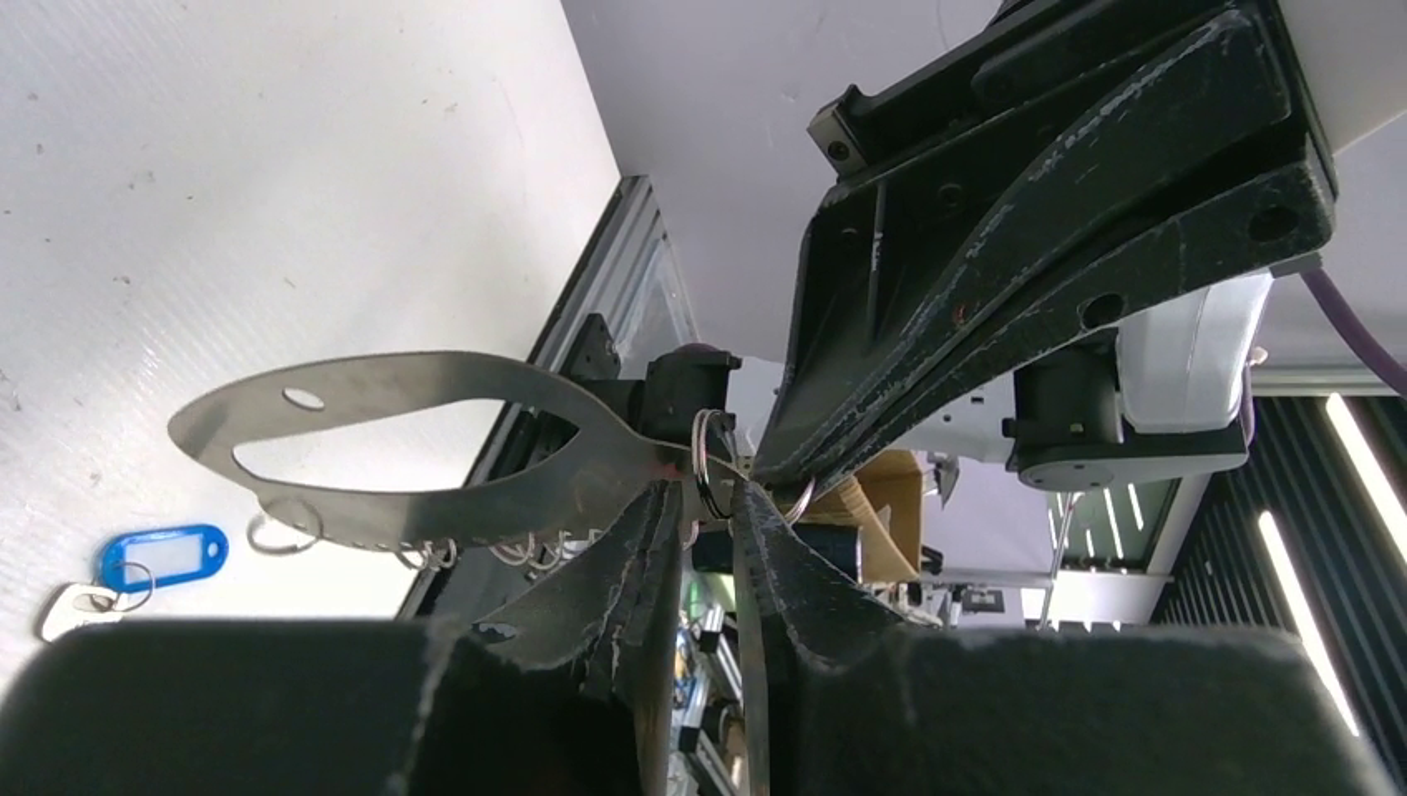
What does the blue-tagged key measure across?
The real-world width of the blue-tagged key is close to 22mm.
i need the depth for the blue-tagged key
From where the picture was taken, the blue-tagged key is about 275mm away.
